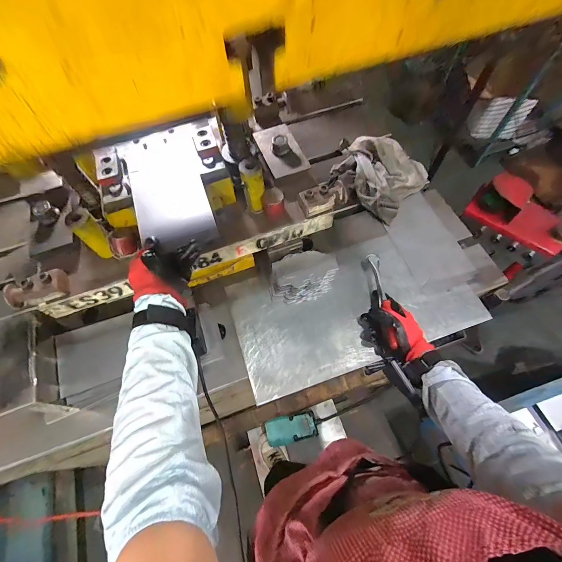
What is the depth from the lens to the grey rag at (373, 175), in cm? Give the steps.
Edge pixels: (348, 144), (409, 196)
Physical size across the line of sight ≈ 20.1 cm
Apparent size = √((409 - 348)² + (196 - 144)²) = 80 px
Focal length ≈ 300 px
Depth = focal length · physical size / apparent size = 300 · 20.1 / 80 = 75.4 cm
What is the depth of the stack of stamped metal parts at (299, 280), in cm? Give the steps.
Edge pixels: (271, 277), (335, 277)
Physical size across the line of sight ≈ 13.5 cm
Apparent size = 335 - 271 = 64 px
Depth = focal length · physical size / apparent size = 300 · 13.5 / 64 = 63.3 cm
